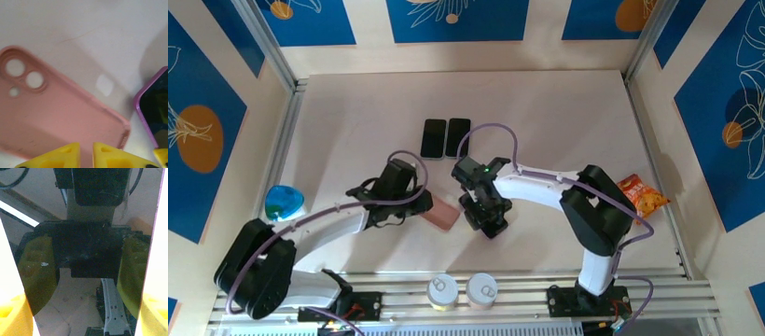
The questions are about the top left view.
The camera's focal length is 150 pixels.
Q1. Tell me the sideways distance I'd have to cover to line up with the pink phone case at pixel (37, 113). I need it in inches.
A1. left by 1.6 in

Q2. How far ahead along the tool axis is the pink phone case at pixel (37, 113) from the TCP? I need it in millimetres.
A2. 39 mm

